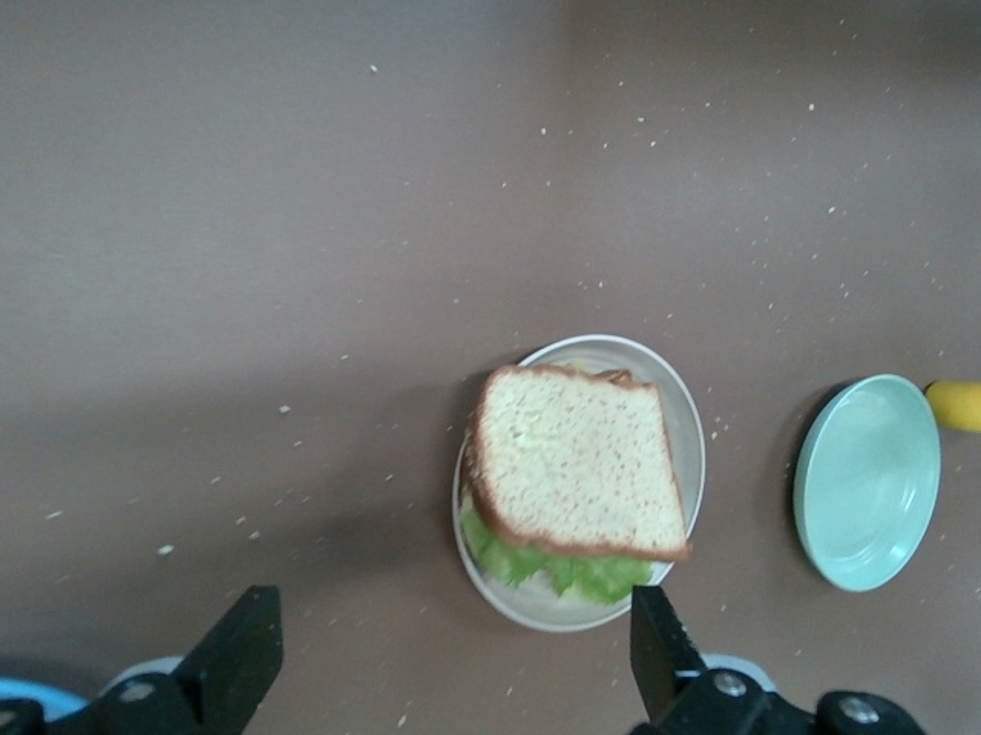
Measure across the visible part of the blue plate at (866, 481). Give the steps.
True size ≈ 19.7 cm
Opposite edges: (845, 588), (888, 375)
Apparent size = √((888 − 845)² + (588 − 375)²) = 217 px
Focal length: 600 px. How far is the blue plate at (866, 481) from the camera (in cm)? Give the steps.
Depth = focal length × true size / apparent size = 600 × 19.7 / 217 = 54.5 cm
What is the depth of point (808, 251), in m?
0.510
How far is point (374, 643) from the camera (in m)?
0.364
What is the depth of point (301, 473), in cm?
33.7
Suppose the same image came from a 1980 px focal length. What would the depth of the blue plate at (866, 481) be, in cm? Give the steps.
Depth = focal length × true size / apparent size = 1980 × 19.7 / 217 = 179.8 cm
